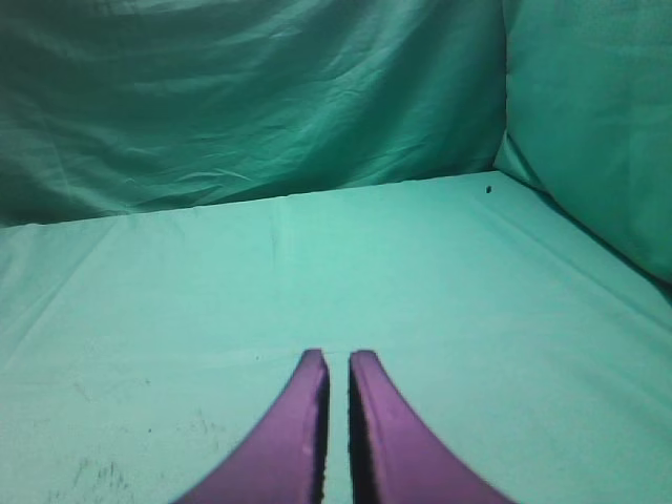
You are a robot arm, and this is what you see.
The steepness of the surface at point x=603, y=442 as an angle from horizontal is 0 degrees.
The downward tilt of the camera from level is 28 degrees.
